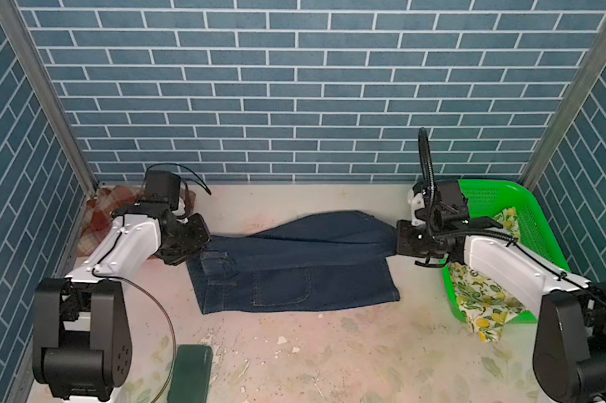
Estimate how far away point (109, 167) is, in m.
1.240
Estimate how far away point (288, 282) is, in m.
1.034
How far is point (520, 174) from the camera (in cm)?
126.7
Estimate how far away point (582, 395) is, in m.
0.504
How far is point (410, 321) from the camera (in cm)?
97.9
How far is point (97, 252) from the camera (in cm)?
59.1
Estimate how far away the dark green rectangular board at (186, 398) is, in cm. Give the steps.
True size ~ 8.7 cm
Endpoints: (163, 395), (209, 402)
Size in pixels = sqrt((209 - 163)**2 + (402 - 395)**2) = 47 px
Focal length ~ 460 px
Distance = focal length * true size / size in pixels = 460 * 8.7 / 47 = 85.1 cm
